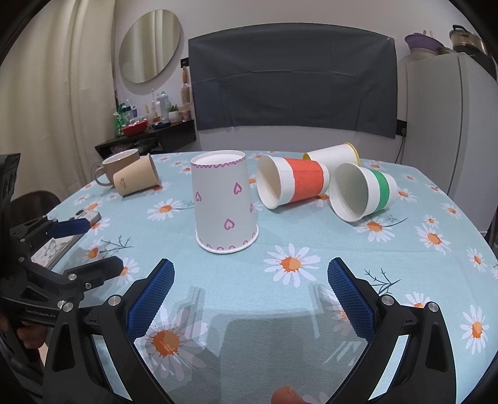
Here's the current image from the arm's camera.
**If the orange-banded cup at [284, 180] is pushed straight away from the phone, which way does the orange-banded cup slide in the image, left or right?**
right

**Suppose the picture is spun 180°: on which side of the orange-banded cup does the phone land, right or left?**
right

